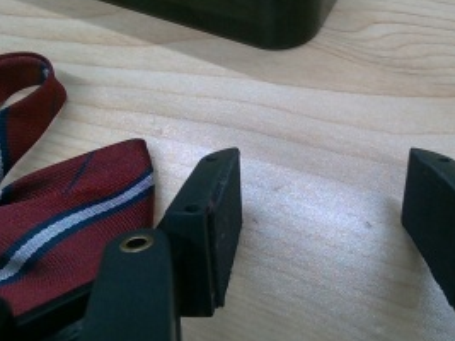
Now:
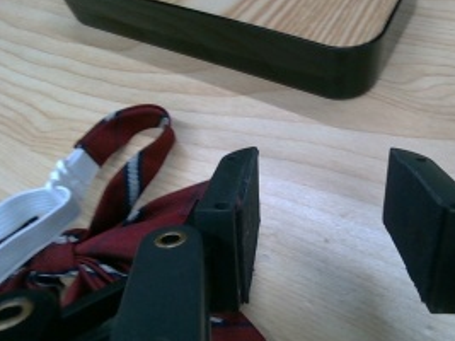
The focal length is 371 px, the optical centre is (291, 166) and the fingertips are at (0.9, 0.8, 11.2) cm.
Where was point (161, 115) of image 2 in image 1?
[42, 66]
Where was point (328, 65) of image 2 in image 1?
[262, 8]
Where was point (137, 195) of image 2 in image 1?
[1, 169]
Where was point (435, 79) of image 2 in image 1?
[387, 27]
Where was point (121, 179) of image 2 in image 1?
out of view
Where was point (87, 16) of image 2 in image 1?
out of view
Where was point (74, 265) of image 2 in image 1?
out of view
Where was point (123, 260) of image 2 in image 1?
out of view
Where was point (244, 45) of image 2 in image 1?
out of view
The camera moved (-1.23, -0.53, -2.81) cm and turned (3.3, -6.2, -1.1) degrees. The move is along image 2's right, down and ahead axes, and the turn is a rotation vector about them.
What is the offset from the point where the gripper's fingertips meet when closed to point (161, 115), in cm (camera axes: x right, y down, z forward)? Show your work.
Match in image 1: (42, 66)
Lens distortion: small
Corrected for the turn = (42, 66) rotated by (-3.3, 6.2, 1.1) degrees = (101, 90)
Disparity in x = 101 - 161 = -60 px
Pixels from centre = 101 - 291 = -190 px
Depth = (focal length × move right - pixels from centre × move ahead) / disparity = (371 × (-1.23) - (-190) × (-2.81)) / (-60) = (-456.33 - 533.9) / (-60) = -990.23 / (-60) = 16.5 cm
Right of the camera = (x - centre x) × depth / focal length = (161 - 291) × 16.5 / 371 = -5.8 cm
Down from the camera = (y - centre y) × depth / focal length = (115 - 166) × 16.5 / 371 = -2.3 cm
Offset = (right, down, depth) - fingertips = (-5.8, -2.3, 16.5) - (0.9, 0.8, 11.2) = (-6.7, -3.1, 5.3) cm
If I closed now, would that point be between the fingertips? no
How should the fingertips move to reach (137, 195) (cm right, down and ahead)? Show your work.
Match in image 1: (1, 169)
Lens distortion: small
Corrected for the turn = (1, 169) rotated by (-3.3, 6.2, 1.1) degrees = (60, 185)
Disparity in x = 60 - 137 = -77 px
Pixels from centre = 60 - 291 = -231 px
Depth = (focal length × move right - pixels from centre × move ahead) / disparity = (371 × (-1.23) - (-231) × (-2.81)) / (-77) = (-456.33 - 649.11) / (-77) = -1105.44 / (-77) = 14.4 cm
Right of the camera = (x - centre x) × depth / focal length = (137 - 291) × 14.4 / 371 = -6.0 cm
Down from the camera = (y - centre y) × depth / focal length = (195 - 166) × 14.4 / 371 = 1.1 cm
Offset = (right, down, depth) - fingertips = (-6.0, 1.1, 14.4) - (0.9, 0.8, 11.2) = (-6.9, 0.3, 3.2) cm
If I closed now, would that point be between the fingertips? no
